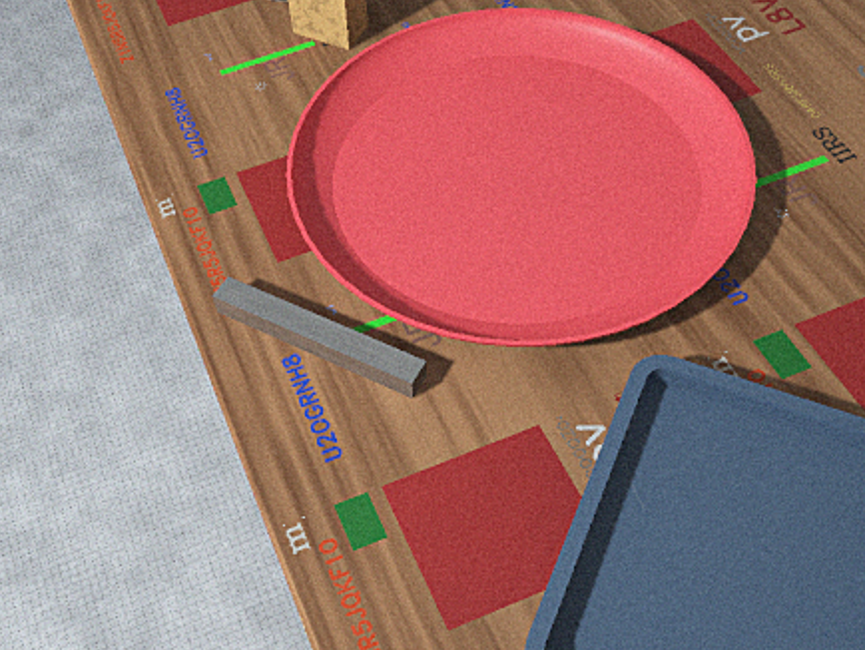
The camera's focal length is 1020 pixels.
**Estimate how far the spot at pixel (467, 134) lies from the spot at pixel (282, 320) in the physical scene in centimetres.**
14.3 centimeters

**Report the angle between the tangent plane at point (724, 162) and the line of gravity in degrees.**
58 deg

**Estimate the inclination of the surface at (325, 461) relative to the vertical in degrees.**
90 deg

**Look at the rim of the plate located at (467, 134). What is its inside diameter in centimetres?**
20.9 centimeters

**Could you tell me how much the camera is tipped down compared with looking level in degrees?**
54 deg

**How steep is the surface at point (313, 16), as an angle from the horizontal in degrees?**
90 deg

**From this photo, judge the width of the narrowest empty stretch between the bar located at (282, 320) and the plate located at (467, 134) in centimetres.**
1.1 centimeters

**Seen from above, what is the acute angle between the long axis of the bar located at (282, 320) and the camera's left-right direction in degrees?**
27 deg

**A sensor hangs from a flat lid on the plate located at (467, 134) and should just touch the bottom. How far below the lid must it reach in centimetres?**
1.4 centimeters

